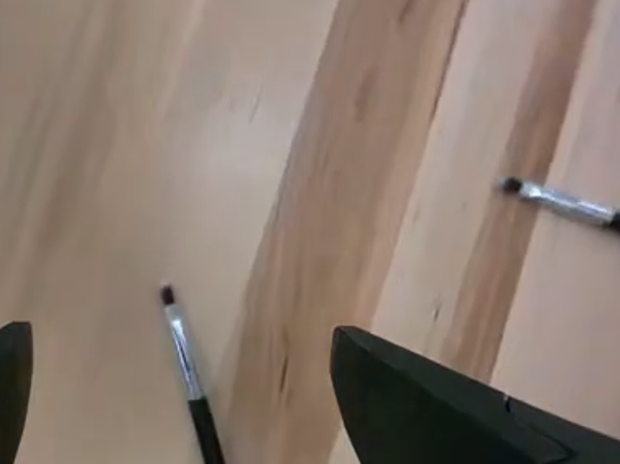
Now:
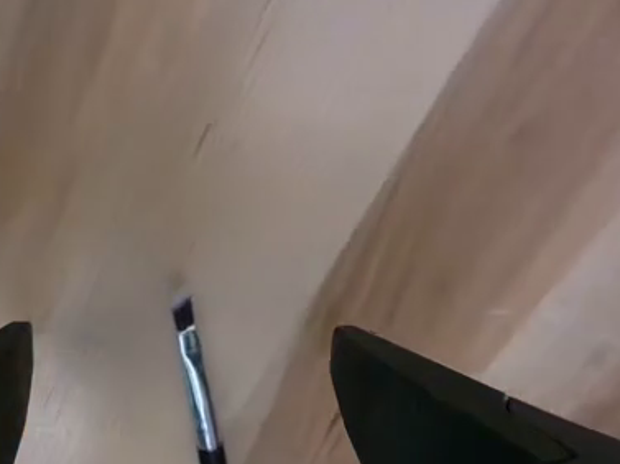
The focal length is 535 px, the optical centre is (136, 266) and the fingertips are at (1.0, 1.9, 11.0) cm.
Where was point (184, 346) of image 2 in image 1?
[171, 316]
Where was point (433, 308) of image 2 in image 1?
[322, 287]
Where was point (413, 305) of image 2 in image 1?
[309, 286]
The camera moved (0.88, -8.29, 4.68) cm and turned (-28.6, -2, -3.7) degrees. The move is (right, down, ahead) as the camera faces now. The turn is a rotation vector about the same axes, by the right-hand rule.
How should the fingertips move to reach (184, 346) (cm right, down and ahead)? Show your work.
In image 1: (171, 316)
Lens distortion: small
With the camera's turn undone = (171, 316) rotated by (28.6, 2, 3.7) degrees = (200, 39)
Disparity in y = 39 − 346 = -307 px
Pixels from centre = 39 − 266 = -227 px
Depth = (focal length × move down − pixels from centre × move ahead) ÷ disparity = (535 × (-8.29) − (-227) × 4.68) ÷ (-307) = (-4435.15 − (-1062.36)) ÷ (-307) = -3372.79 ÷ (-307) = 11.0 cm
Right of the camera = (x − centre x) × depth ÷ focal length = (184 − 136) × 11.0 ÷ 535 = 1.0 cm
Down from the camera = (y − centre y) × depth ÷ focal length = (346 − 266) × 11.0 ÷ 535 = 1.6 cm
Offset = (right, down, depth) − fingertips = (1.0, 1.6, 11.0) − (1.0, 1.9, 11.0) = (0.0, -0.3, 0.0) cm
Between the fingers? yes
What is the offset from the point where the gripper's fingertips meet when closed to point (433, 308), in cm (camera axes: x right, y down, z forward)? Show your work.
In image 1: (322, 287)
Lens distortion: small
With the camera's turn undone = (322, 287) rotated by (28.6, 2, 3.7) degrees = (373, 15)
Disparity in y = 15 − 308 = -293 px
Pixels from centre = 15 − 266 = -251 px
Depth = (focal length × move down − pixels from centre × move ahead) ÷ disparity = (535 × (-8.29) − (-251) × 4.68) ÷ (-293) = (-4435.15 − (-1174.68)) ÷ (-293) = -3260.47 ÷ (-293) = 11.1 cm
Right of the camera = (x − centre x) × depth ÷ focal length = (433 − 136) × 11.1 ÷ 535 = 6.2 cm
Down from the camera = (y − centre y) × depth ÷ focal length = (308 − 266) × 11.1 ÷ 535 = 0.9 cm
Offset = (right, down, depth) − fingertips = (6.2, 0.9, 11.1) − (1.0, 1.9, 11.0) = (5.2, -1.0, 0.1) cm
Between the fingers? no
